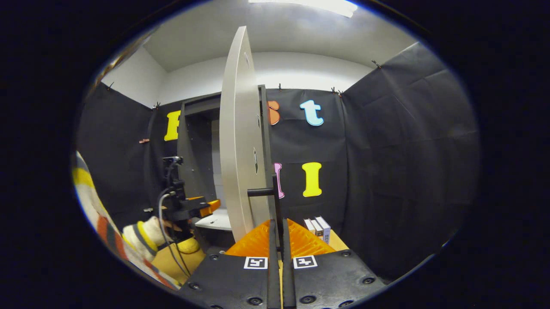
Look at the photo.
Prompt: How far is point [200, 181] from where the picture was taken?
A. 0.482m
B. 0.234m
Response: A.

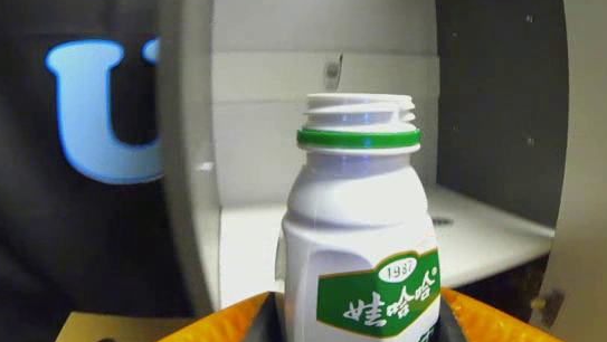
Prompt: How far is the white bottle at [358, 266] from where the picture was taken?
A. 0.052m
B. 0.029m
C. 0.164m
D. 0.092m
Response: D.

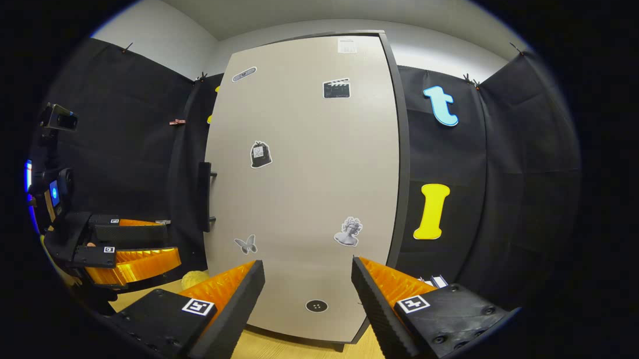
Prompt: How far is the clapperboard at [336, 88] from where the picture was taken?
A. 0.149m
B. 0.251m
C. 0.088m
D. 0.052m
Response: B.

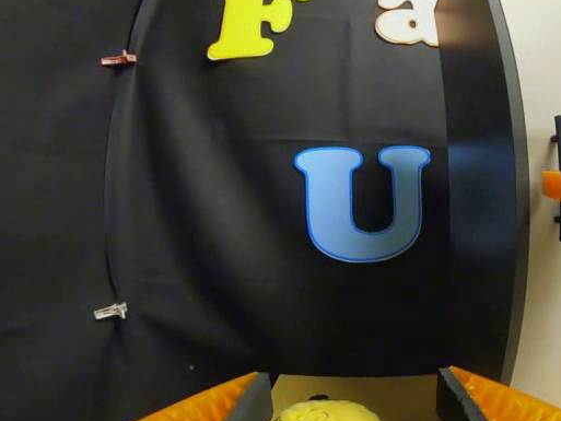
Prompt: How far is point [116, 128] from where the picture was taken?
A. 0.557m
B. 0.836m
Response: B.

